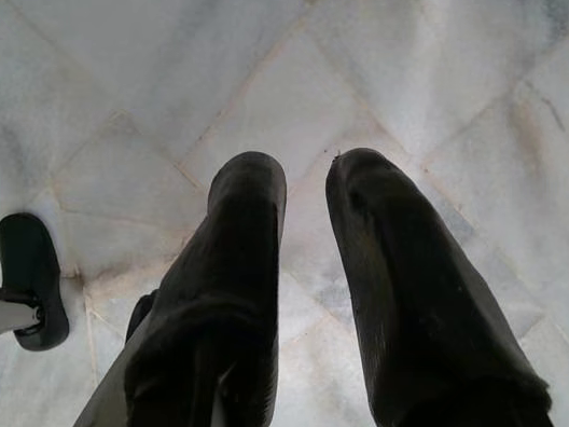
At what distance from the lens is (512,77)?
0.623m

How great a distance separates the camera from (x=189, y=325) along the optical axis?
0.082 metres

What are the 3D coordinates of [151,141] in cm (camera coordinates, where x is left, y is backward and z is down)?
(18.5, -61.1, -9.9)

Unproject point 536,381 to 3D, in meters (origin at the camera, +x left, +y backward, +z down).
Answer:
(-0.047, -0.079, 0.032)

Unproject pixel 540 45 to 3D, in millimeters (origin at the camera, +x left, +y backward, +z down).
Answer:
(-371, -620, -243)

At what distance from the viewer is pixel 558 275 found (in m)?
0.659

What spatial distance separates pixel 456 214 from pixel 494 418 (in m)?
0.609

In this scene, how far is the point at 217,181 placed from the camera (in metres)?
0.128

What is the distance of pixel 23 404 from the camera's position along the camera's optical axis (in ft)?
2.086

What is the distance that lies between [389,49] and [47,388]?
0.695 meters

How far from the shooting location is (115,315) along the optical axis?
63.4 cm

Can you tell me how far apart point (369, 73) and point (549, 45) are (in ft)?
0.882

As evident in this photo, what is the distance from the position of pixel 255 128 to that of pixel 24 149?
12.50 inches

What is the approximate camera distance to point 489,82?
0.622 meters

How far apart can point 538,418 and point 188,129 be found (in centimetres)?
58.8

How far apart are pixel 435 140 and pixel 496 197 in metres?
0.128

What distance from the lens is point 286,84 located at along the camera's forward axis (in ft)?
2.003

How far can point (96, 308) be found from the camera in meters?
0.632
